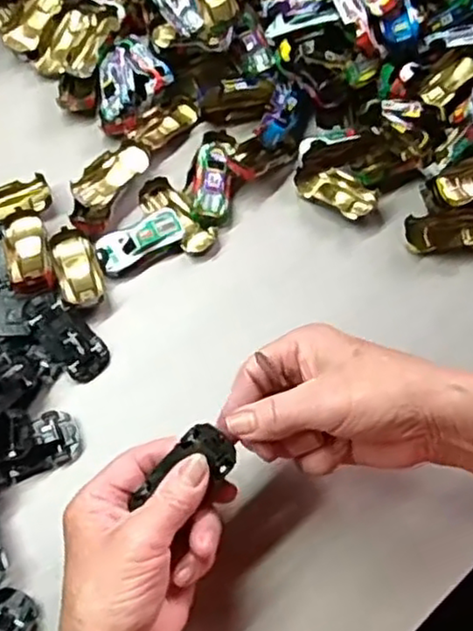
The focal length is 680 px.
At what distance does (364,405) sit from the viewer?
328mm

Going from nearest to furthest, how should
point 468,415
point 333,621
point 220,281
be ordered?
point 468,415
point 333,621
point 220,281

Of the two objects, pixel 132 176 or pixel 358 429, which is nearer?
pixel 358 429

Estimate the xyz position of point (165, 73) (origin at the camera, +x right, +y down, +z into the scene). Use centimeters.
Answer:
(-5.4, -18.5, 52.3)

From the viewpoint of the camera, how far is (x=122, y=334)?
0.460 meters

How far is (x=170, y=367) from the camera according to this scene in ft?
1.483

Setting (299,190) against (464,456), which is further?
(299,190)

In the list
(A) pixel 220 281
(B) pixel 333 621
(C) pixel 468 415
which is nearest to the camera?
(C) pixel 468 415

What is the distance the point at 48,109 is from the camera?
1.770 ft

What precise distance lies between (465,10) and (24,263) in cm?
36.4

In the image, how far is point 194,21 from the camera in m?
0.514

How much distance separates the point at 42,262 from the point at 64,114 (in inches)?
5.38

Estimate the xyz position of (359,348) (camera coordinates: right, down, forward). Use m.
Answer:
(0.063, 0.017, 0.346)

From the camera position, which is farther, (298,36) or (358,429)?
(298,36)

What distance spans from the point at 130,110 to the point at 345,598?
0.371 m

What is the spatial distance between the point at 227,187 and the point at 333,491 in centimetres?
22.4

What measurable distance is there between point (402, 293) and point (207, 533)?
209mm

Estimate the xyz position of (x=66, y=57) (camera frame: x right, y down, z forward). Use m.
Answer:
(-0.139, -0.211, 0.559)

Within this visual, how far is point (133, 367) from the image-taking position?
451mm

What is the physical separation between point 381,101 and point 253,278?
16.2 cm

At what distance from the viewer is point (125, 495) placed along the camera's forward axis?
361 millimetres

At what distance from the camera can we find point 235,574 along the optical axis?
39.5 cm

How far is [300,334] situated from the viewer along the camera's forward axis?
14.45 inches
